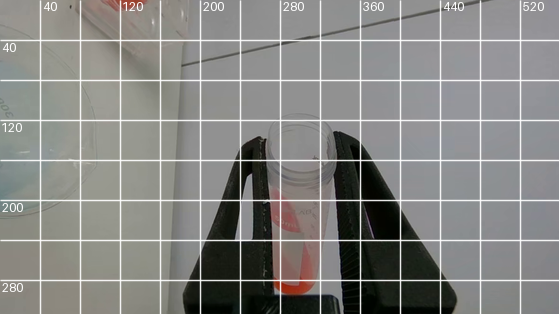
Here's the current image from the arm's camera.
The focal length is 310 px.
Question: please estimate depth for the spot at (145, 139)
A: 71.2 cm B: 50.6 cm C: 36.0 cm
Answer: C

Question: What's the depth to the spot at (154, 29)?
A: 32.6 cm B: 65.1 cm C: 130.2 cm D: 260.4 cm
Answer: A

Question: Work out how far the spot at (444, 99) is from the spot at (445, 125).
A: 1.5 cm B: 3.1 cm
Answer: B

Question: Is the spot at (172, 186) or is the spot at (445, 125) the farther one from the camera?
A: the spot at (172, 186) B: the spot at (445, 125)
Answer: A

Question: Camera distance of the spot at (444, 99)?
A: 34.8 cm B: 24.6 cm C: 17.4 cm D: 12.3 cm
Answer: A

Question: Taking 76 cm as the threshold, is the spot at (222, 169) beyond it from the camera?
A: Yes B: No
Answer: B

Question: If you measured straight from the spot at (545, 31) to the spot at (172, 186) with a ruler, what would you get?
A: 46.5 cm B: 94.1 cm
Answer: A

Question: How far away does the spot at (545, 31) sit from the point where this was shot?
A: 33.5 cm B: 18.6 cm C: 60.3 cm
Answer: A

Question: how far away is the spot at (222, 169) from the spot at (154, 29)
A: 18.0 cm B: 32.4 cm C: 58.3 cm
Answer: A

